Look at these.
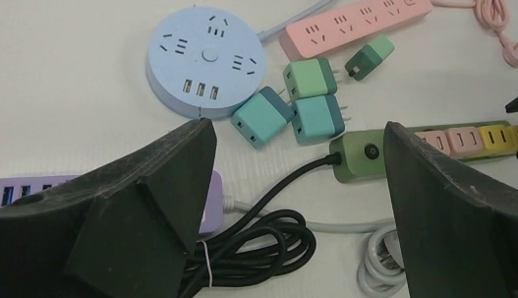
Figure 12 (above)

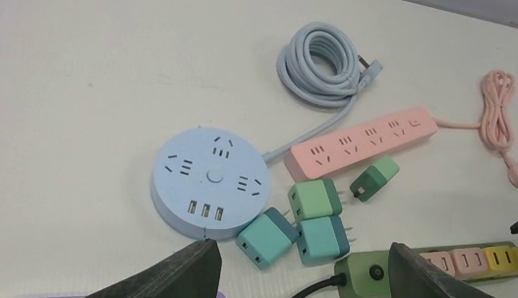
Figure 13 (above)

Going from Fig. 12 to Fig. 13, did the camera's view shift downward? no
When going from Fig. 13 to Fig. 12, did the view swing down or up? down
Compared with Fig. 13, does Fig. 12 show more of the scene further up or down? down
